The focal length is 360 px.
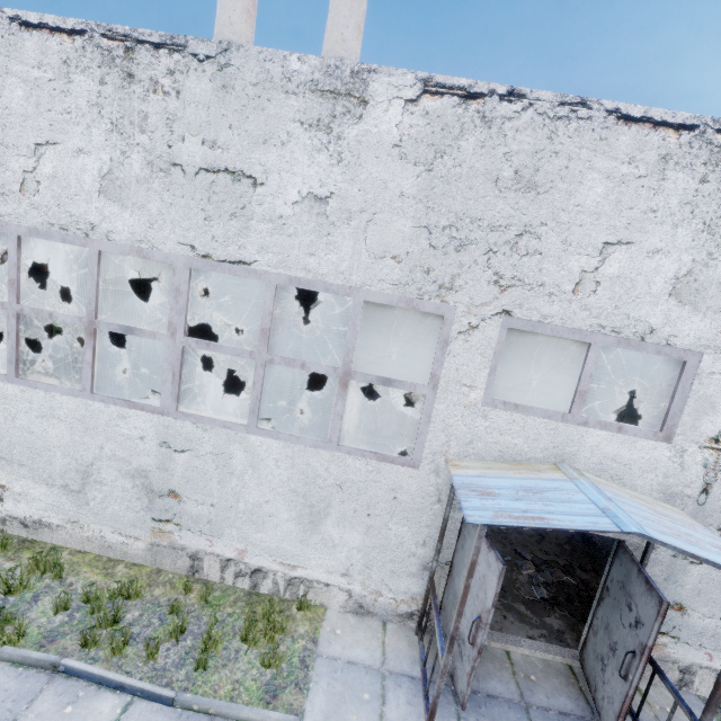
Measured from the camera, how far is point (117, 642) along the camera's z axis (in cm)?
464

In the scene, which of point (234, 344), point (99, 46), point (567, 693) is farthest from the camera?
point (234, 344)

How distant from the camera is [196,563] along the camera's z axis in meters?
6.05

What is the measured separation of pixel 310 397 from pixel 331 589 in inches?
444

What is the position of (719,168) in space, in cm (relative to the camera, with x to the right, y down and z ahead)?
(447, -239, 449)

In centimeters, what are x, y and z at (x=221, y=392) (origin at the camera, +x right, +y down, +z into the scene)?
(-483, 112, 1252)

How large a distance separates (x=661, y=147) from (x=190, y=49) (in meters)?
6.20

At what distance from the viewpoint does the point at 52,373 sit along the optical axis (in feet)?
42.5

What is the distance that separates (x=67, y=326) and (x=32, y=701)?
39.3 feet

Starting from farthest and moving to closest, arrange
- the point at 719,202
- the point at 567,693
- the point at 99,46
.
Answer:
the point at 567,693 → the point at 99,46 → the point at 719,202

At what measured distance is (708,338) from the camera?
190 inches

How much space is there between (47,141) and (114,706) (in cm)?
735

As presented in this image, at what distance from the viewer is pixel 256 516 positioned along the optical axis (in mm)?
5809

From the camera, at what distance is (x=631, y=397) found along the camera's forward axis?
8453mm

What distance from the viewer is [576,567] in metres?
8.07

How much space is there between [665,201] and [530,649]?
6.88 m

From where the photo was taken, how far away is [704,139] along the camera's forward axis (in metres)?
4.45

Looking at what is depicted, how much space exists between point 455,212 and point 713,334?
12.5 feet

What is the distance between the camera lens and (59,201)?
17.2 feet

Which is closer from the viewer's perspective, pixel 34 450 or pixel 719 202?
pixel 719 202

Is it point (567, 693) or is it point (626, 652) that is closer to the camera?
point (626, 652)

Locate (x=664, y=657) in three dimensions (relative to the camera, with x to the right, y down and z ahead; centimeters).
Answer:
(473, 462, 561)

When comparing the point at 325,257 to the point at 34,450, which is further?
the point at 34,450
